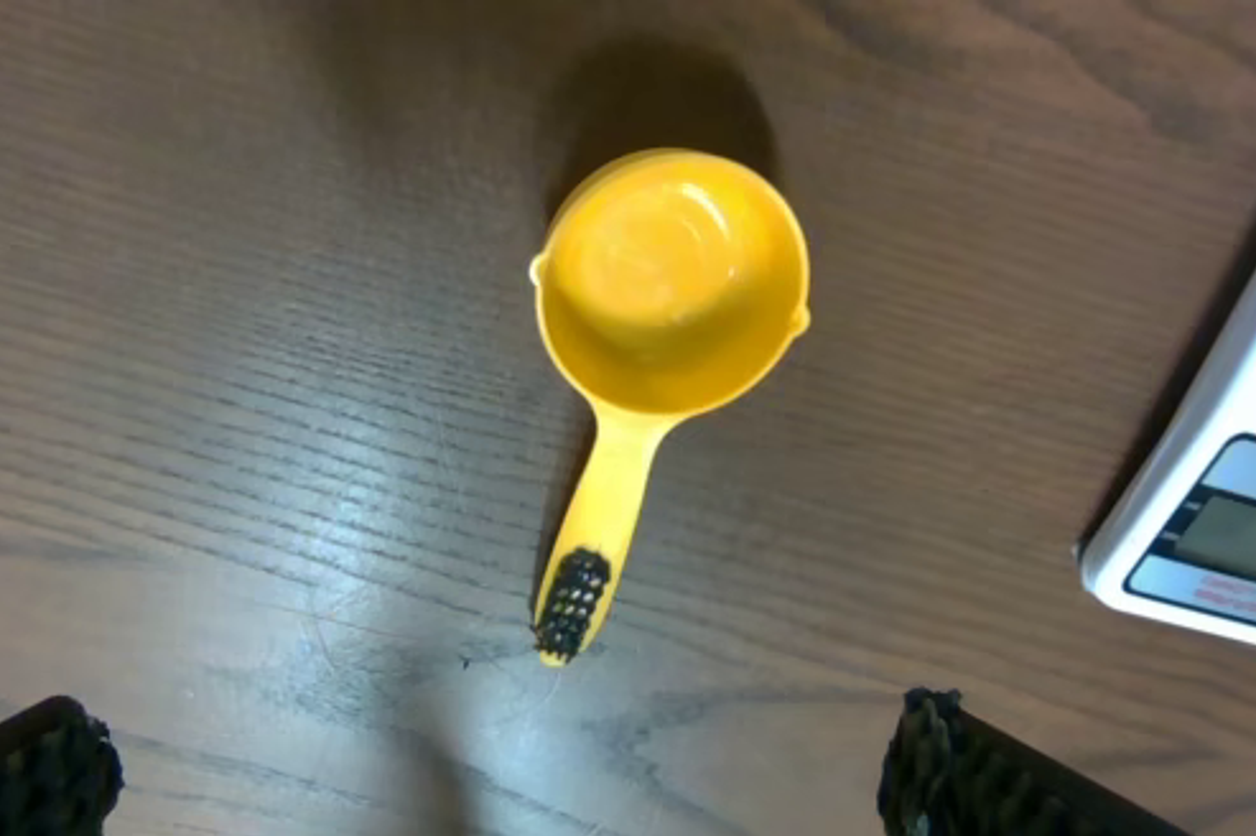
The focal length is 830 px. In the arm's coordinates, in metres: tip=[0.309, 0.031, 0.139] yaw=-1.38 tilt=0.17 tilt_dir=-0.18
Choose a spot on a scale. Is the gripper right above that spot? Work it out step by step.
Scale: pixel (1198, 556)
Going straight down, the gripper lands at: (471, 427)
Error right in the picture ≈ 0.214 m
Error up in the picture ≈ -0.036 m
Picture right, in the arm's axes = (cos(yaw), sin(yaw)) = (cos(-1.38), sin(-1.38)) = (0.190, -0.982)
Picture up, in the arm's axes = (-sin(yaw), cos(yaw)) = (0.982, 0.190)
Move = error right · picture right + error up · picture up = 0.214 · (0.190, -0.982) + (-0.036) · (0.982, 0.190) = (0.005, -0.217) m
Goal = tip + move = (0.309, 0.031) + (0.005, -0.217) = (0.314, -0.186) m
Length of the move = √(0.005² + (-0.217)²) = 0.217 m
Lined up (within 0.02 m)? 0.217 ≥ 0.02, so no
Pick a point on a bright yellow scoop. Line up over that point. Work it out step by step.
Bright yellow scoop: pixel (671, 266)
Going straight down, the gripper lands at: (471, 427)
Error right in the picture ≈ 0.053 m
Error up in the picture ≈ 0.046 m
Picture right, in the arm's axes = (cos(yaw), sin(yaw)) = (cos(-1.38), sin(-1.38)) = (0.190, -0.982)
Picture up, in the arm's axes = (-sin(yaw), cos(yaw)) = (0.982, 0.190)
Move = error right · picture right + error up · picture up = 0.053 · (0.190, -0.982) + 0.046 · (0.982, 0.190) = (0.055, -0.043) m
Goal = tip + move = (0.309, 0.031) + (0.055, -0.043) = (0.364, -0.012) m
Length of the move = √(0.055² + (-0.043)²) = 0.070 m
Lined up before the move (within 0.02 m)? 0.070 ≥ 0.02, so no
